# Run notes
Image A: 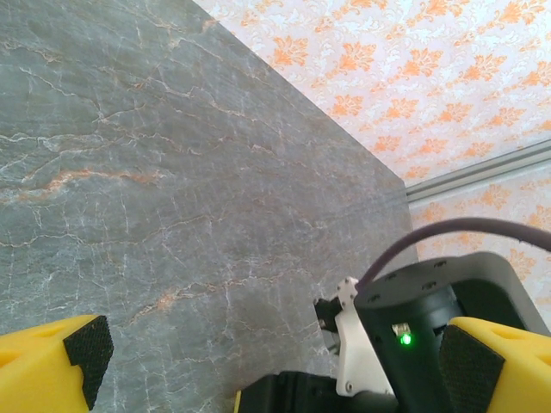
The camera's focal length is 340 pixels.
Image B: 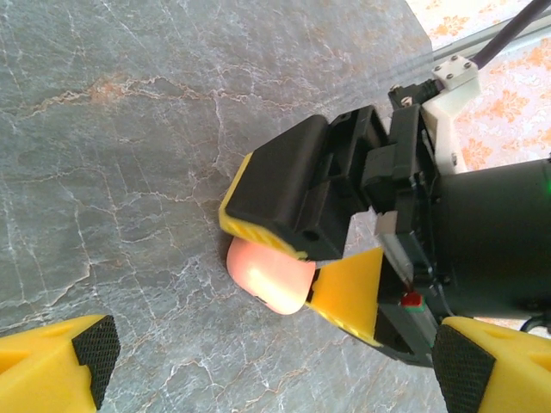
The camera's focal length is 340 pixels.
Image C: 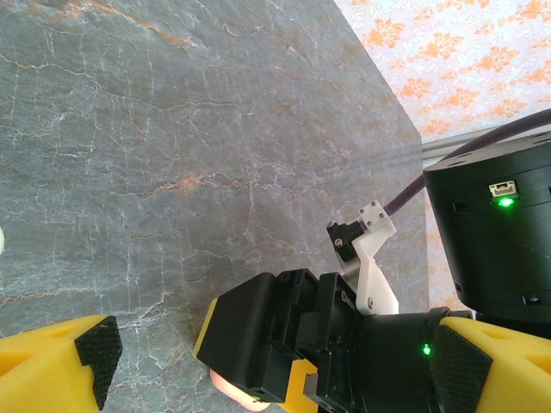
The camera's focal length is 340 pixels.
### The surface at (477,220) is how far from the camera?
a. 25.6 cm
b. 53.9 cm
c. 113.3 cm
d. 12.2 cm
d.

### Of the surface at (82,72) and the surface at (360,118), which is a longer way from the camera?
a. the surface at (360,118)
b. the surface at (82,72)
a.

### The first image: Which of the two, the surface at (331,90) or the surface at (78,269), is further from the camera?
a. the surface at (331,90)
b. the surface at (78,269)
a.

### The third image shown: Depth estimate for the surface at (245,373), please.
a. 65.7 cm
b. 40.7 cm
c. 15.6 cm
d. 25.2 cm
c.

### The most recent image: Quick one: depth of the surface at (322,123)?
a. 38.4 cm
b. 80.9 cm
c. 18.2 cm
a.

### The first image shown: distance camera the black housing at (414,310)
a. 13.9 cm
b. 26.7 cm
a.

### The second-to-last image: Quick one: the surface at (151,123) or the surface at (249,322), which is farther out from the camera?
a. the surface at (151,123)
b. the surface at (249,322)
b.

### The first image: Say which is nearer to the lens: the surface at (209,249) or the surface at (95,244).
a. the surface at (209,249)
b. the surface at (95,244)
b.

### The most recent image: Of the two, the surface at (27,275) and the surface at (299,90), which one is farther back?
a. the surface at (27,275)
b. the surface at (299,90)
b.

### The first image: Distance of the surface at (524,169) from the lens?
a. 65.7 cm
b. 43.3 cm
a.

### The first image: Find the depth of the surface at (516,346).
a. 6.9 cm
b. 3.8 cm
a.

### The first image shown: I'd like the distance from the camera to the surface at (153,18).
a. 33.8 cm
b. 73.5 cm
a.

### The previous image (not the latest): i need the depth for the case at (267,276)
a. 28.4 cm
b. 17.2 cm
b.

